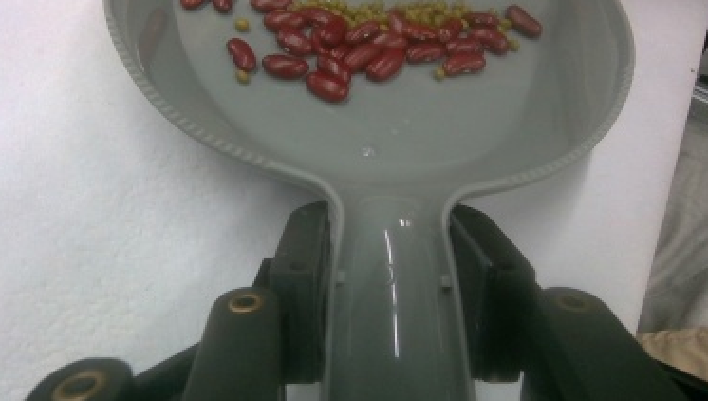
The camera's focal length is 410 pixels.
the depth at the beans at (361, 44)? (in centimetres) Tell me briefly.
Roughly 17.4 cm from the viewpoint.
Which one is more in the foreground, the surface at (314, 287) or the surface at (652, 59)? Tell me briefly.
Going with the surface at (314, 287).
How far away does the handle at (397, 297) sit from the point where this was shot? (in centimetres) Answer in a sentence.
The camera is 8.5 cm from the handle at (397, 297).
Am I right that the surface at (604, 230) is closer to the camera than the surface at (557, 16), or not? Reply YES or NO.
YES.
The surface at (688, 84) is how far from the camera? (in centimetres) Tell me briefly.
Looks like 19.2 cm.
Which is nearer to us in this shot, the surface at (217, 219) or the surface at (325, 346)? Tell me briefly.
The surface at (325, 346), by the look of it.
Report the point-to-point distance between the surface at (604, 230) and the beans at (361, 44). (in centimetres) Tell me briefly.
Roughly 11.9 cm.
